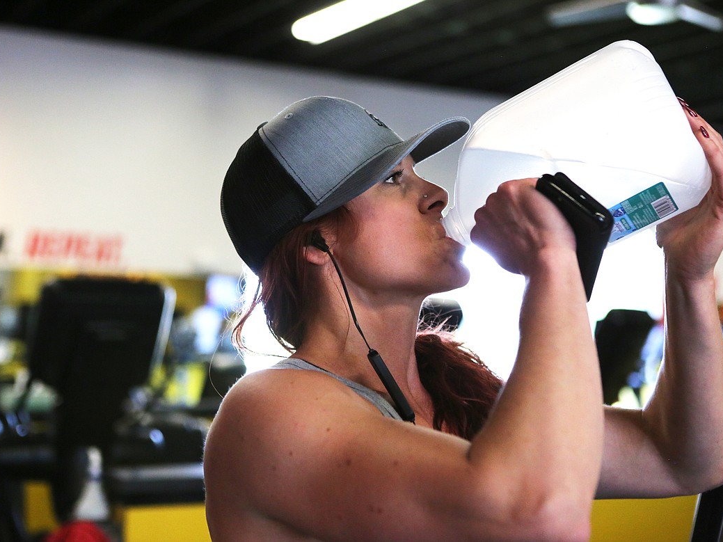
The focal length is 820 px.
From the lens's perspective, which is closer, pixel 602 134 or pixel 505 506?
pixel 505 506

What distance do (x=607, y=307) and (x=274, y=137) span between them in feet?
22.7

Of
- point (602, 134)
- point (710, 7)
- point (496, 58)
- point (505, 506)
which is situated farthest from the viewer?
point (496, 58)

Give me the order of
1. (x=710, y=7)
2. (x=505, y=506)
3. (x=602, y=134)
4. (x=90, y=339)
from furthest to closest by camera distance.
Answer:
(x=710, y=7) > (x=90, y=339) > (x=602, y=134) > (x=505, y=506)

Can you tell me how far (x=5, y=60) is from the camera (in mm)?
5733

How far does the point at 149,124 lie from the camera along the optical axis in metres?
6.13

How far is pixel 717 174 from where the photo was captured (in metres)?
1.08

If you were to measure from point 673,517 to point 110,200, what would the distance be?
4.74 m

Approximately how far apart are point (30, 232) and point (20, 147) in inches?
23.3

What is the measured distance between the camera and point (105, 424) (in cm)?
363

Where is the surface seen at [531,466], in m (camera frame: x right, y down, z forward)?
(0.15, 0.18, 0.74)

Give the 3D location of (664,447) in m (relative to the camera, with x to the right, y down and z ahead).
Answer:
(0.44, 0.26, 1.18)

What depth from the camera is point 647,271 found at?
7248mm

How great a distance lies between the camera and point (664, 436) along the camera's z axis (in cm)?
117

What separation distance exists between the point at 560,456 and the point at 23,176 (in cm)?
563

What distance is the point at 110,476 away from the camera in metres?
3.15

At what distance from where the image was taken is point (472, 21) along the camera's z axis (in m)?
5.67

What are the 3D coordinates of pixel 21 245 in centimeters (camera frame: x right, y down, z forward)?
(-234, -17, 569)

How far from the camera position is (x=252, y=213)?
1.18 m

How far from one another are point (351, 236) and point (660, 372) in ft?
1.64

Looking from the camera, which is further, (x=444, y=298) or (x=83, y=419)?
(x=444, y=298)

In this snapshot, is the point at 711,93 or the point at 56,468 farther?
the point at 711,93

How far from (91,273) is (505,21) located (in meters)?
3.42
